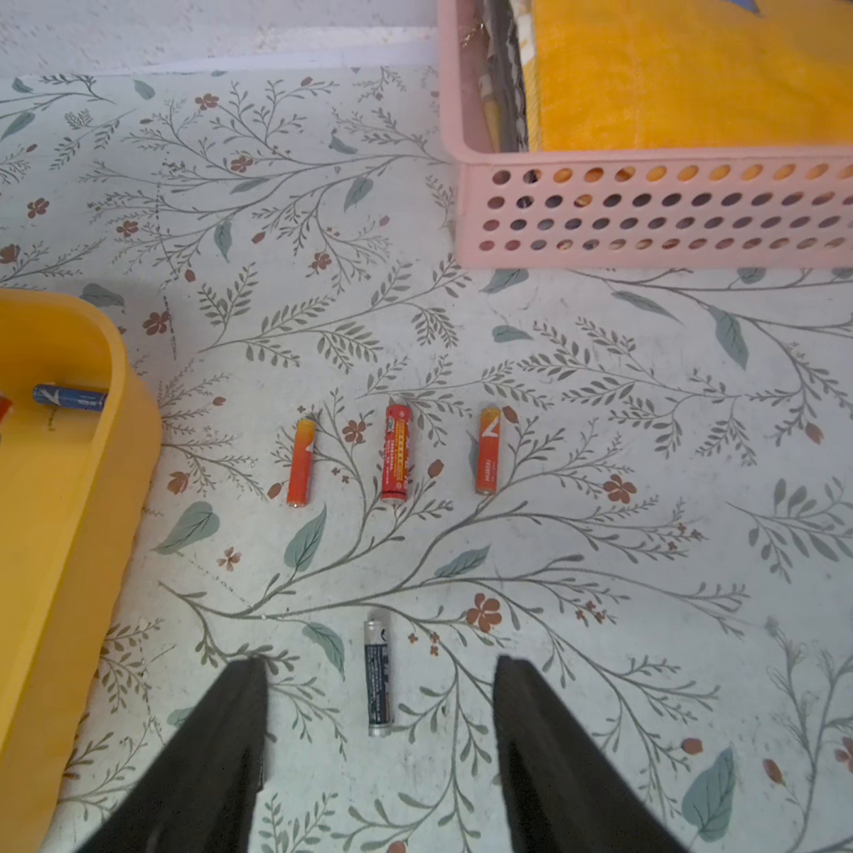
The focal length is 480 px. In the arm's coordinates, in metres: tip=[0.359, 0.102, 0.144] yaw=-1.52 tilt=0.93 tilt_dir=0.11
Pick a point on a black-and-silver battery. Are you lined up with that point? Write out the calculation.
Black-and-silver battery: pixel (377, 632)
Going straight down, the gripper lands at: (401, 682)
Gap right in the image ≈ -0.011 m
Gap up in the image ≈ 0.019 m
Image right, in the arm's axes = (cos(yaw), sin(yaw)) = (cos(-1.52), sin(-1.52)) = (0.051, -0.999)
Image up, in the arm's axes = (-sin(yaw), cos(yaw)) = (0.999, 0.051)
Move = gap right × image right + gap up × image up = -0.011 × (0.051, -0.999) + 0.019 × (0.999, 0.051) = (0.018, 0.012) m
New position = tip + move = (0.359, 0.102) + (0.018, 0.012) = (0.377, 0.114) m
Length of the move = √(0.018² + 0.012²) = 0.022 m
Lined up (within 0.02 m)? 0.022 ≥ 0.02, so no
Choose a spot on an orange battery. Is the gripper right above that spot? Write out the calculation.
Orange battery: pixel (301, 466)
Going straight down, the gripper lands at: (401, 682)
Gap right in the image ≈ -0.051 m
Gap up in the image ≈ 0.092 m
Image right, in the arm's axes = (cos(yaw), sin(yaw)) = (cos(-1.52), sin(-1.52)) = (0.051, -0.999)
Image up, in the arm's axes = (-sin(yaw), cos(yaw)) = (0.999, 0.051)
Move = gap right × image right + gap up × image up = -0.051 × (0.051, -0.999) + 0.092 × (0.999, 0.051) = (0.089, 0.056) m
New position = tip + move = (0.359, 0.102) + (0.089, 0.056) = (0.448, 0.158) m
Length of the move = √(0.089² + 0.056²) = 0.105 m
Lined up (within 0.02 m)? 0.105 ≥ 0.02, so no
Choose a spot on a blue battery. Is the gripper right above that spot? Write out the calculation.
Blue battery: pixel (49, 395)
Going straight down, the gripper lands at: (401, 682)
Gap right in the image ≈ -0.195 m
Gap up in the image ≈ 0.130 m
Image right, in the arm's axes = (cos(yaw), sin(yaw)) = (cos(-1.52), sin(-1.52)) = (0.051, -0.999)
Image up, in the arm's axes = (-sin(yaw), cos(yaw)) = (0.999, 0.051)
Move = gap right × image right + gap up × image up = -0.195 × (0.051, -0.999) + 0.130 × (0.999, 0.051) = (0.120, 0.201) m
New position = tip + move = (0.359, 0.102) + (0.120, 0.201) = (0.479, 0.303) m
Length of the move = √(0.120² + 0.201²) = 0.234 m
Lined up (within 0.02 m)? 0.234 ≥ 0.02, so no
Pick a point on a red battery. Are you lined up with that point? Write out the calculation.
Red battery: pixel (400, 416)
Going straight down, the gripper lands at: (401, 682)
Gap right in the image ≈ 0.001 m
Gap up in the image ≈ 0.116 m
Image right, in the arm's axes = (cos(yaw), sin(yaw)) = (cos(-1.52), sin(-1.52)) = (0.051, -0.999)
Image up, in the arm's axes = (-sin(yaw), cos(yaw)) = (0.999, 0.051)
Move = gap right × image right + gap up × image up = 0.001 × (0.051, -0.999) + 0.116 × (0.999, 0.051) = (0.116, 0.005) m
New position = tip + move = (0.359, 0.102) + (0.116, 0.005) = (0.475, 0.107) m
Length of the move = √(0.116² + 0.005²) = 0.116 m
Lined up (within 0.02 m)? 0.116 ≥ 0.02, so no
